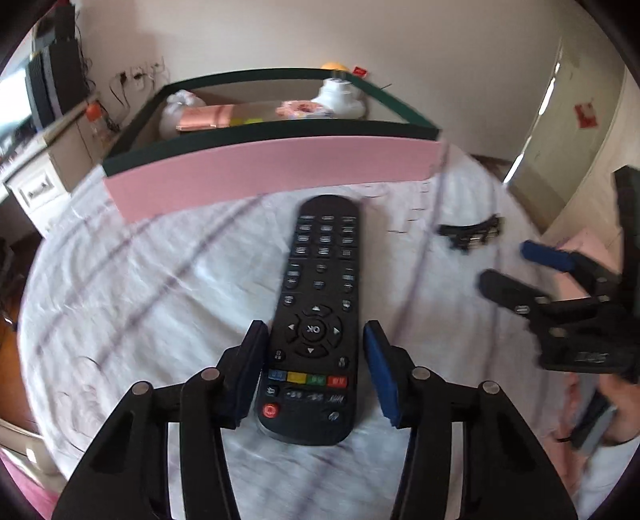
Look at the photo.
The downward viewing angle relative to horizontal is 53°.
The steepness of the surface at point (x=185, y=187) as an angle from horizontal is 88°.
